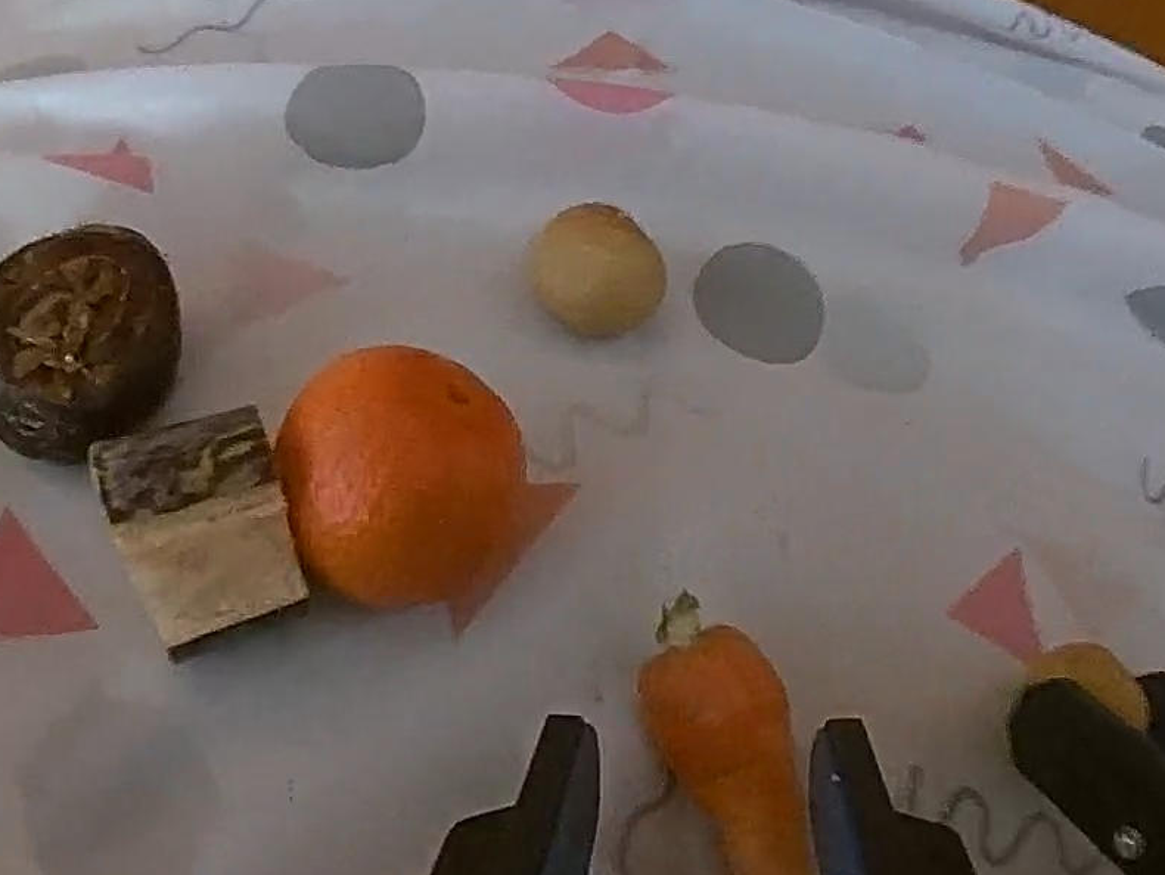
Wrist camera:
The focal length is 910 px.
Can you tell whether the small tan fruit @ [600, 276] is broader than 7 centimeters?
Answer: No.
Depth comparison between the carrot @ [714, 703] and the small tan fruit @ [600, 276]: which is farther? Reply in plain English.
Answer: The small tan fruit is deeper.
